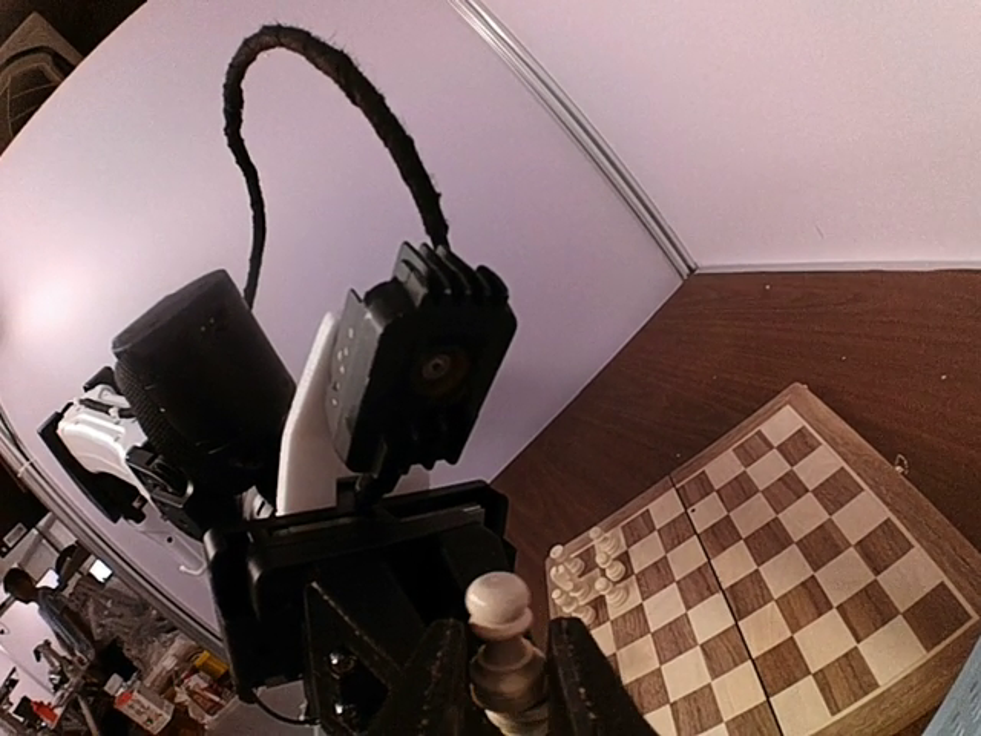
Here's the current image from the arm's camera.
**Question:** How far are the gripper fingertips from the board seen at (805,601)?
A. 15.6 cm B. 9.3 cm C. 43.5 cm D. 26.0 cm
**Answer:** D

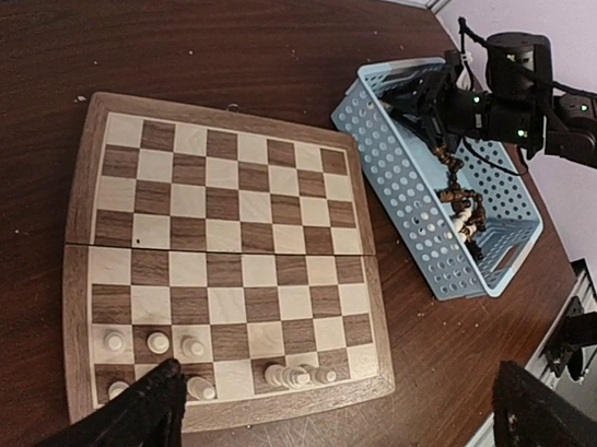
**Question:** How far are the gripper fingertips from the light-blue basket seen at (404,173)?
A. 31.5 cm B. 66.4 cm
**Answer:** A

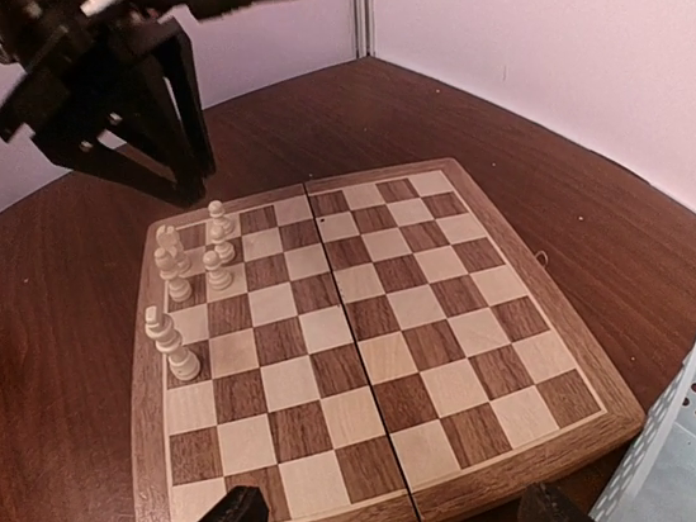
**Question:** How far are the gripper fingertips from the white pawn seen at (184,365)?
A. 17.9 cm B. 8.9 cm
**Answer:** A

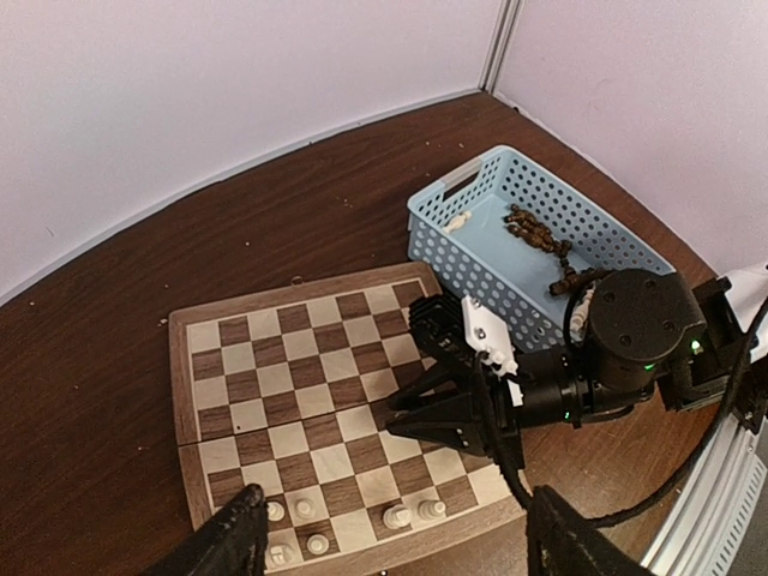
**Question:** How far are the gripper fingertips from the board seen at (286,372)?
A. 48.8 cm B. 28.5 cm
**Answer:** B

